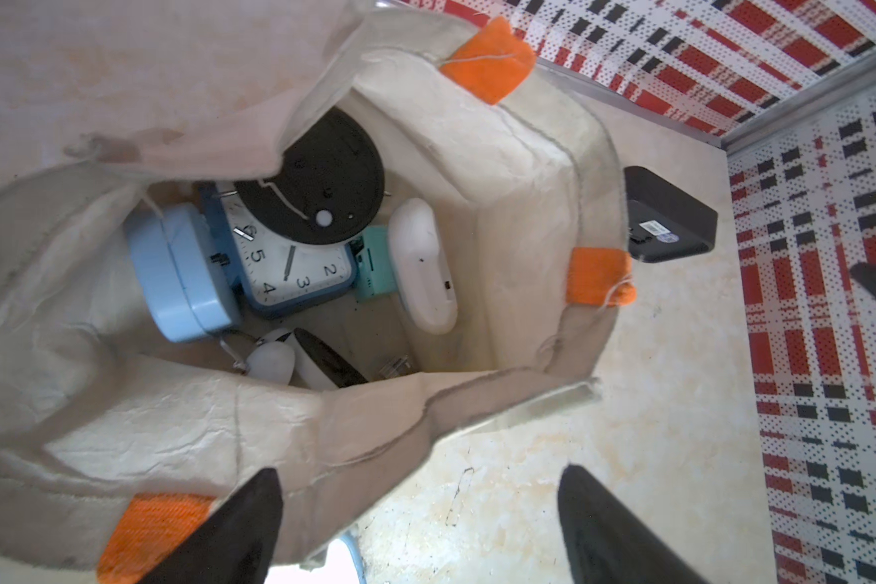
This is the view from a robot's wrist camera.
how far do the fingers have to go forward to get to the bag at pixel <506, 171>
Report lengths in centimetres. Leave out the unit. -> 19
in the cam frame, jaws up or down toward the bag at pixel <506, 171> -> up
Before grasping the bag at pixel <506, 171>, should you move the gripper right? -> yes
